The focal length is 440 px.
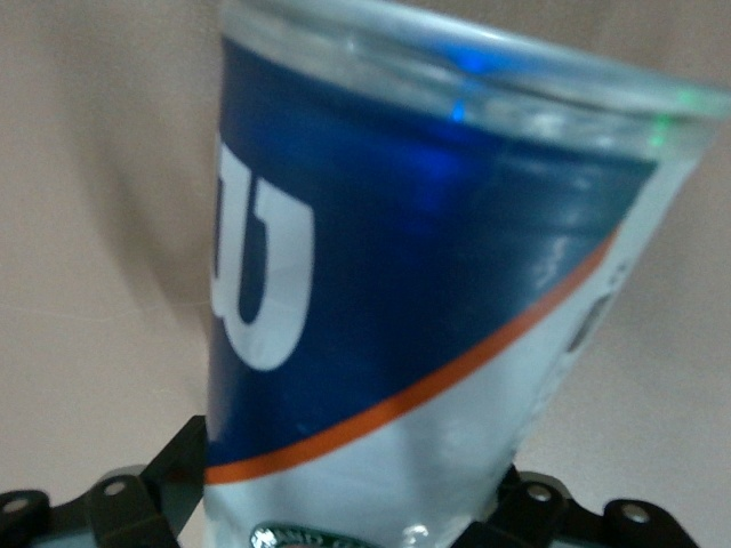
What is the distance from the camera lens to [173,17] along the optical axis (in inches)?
3.99

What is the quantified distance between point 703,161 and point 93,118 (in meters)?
0.157

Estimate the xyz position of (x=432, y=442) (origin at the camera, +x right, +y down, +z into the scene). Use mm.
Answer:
(19, 49, 131)

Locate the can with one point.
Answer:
[400, 297]

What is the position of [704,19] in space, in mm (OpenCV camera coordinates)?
(73, -56, 95)

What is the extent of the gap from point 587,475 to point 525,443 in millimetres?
33

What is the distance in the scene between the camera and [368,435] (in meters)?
0.126

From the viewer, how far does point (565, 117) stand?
0.107m

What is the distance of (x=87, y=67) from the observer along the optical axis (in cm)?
10.8

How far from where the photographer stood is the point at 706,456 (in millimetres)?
166

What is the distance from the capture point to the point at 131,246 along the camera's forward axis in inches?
5.34

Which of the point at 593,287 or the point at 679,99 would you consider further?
the point at 593,287

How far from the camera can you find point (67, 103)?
11.3 cm

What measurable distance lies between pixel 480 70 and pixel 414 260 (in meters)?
0.048

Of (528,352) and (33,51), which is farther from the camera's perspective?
(528,352)

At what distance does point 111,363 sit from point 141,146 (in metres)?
0.087

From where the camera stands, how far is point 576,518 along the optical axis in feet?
0.338
